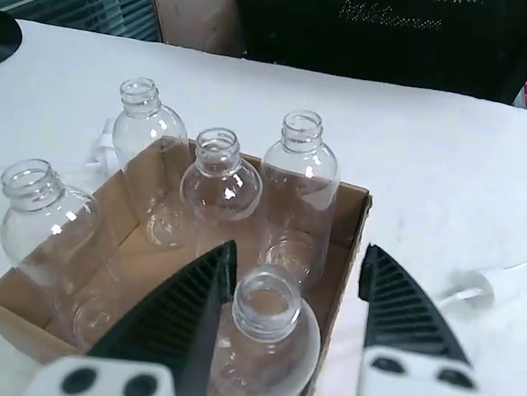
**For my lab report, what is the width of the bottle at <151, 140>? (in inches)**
1.6 inches

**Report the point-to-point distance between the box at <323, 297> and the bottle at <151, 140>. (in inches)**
5.5 inches

